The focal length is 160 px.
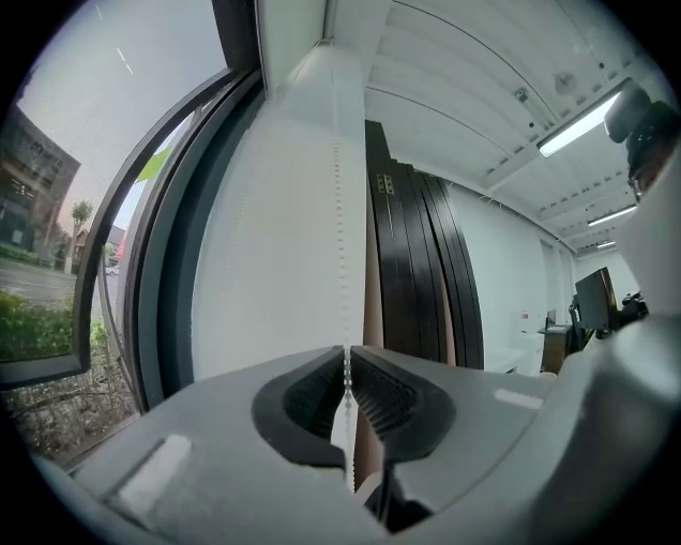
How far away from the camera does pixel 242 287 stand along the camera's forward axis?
20.8 centimetres

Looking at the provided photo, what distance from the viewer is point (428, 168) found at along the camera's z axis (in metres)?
1.55

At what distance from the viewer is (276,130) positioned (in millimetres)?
260

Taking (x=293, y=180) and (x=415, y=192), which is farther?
(x=415, y=192)

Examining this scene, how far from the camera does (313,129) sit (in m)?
0.28

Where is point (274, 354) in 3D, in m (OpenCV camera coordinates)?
(-0.092, 0.116, 0.203)

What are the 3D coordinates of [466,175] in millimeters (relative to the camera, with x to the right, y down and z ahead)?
(1657, -1280, 1592)

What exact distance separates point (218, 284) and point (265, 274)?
0.07 m

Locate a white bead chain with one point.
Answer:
(338,232)

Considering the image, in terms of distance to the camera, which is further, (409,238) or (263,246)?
(409,238)

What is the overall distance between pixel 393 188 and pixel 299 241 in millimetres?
238

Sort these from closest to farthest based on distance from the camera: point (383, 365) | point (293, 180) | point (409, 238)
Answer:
point (383, 365) → point (293, 180) → point (409, 238)

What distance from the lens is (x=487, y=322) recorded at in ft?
4.78

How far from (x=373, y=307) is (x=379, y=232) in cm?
14.4

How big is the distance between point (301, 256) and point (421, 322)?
361mm

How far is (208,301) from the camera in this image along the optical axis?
194 mm

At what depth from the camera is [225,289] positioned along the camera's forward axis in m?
0.20

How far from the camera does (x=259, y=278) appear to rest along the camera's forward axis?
0.21 m
